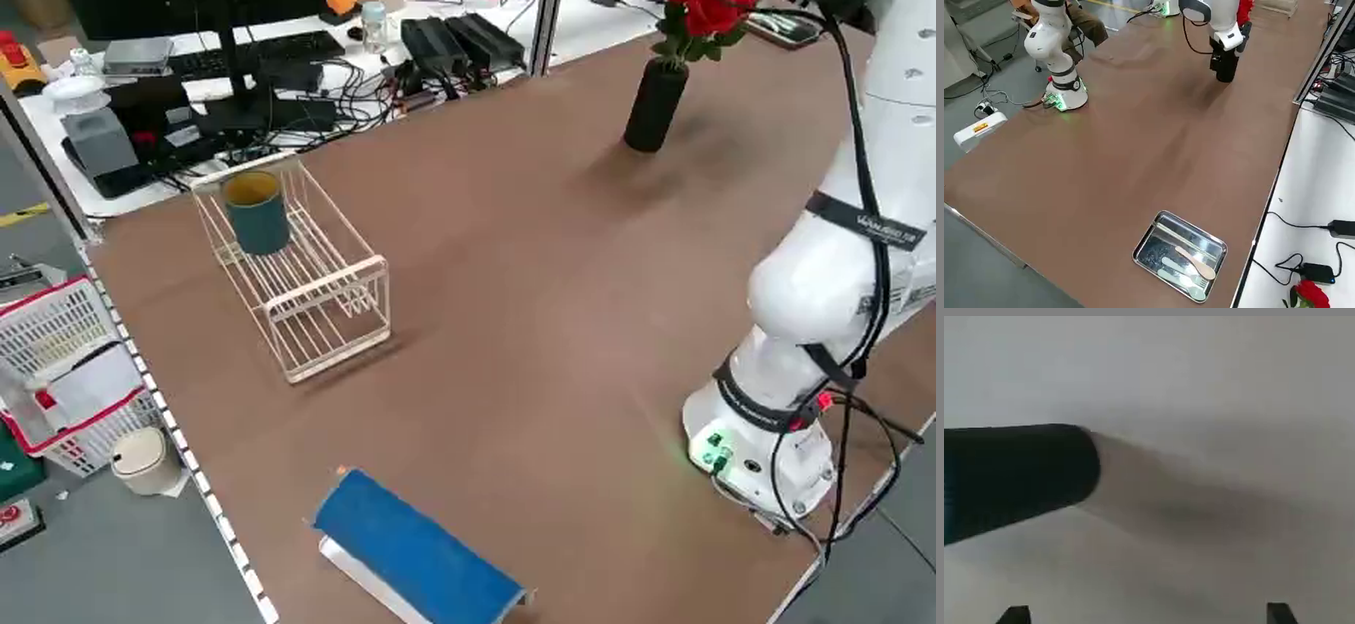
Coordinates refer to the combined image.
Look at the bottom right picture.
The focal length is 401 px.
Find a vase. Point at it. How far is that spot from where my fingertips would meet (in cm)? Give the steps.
Where the fingertips would meet: pixel (1152, 606), depth ≈ 15.6 cm
Vase: pixel (997, 480), depth ≈ 33.7 cm
Ahead = object depth − fingertip depth = 33.7 − 15.6 = 18.1 cm
Right of the fingertips ≈ -14.1 cm
Down from the fingertips ≈ -4.3 cm
Total distance = √(ahead² + right² + down²) = √(18.1² + (-14.1)² + (-4.3)²) = 23.3 cm
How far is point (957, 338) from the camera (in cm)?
53.6
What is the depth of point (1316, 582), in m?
0.376
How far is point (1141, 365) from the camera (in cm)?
43.1
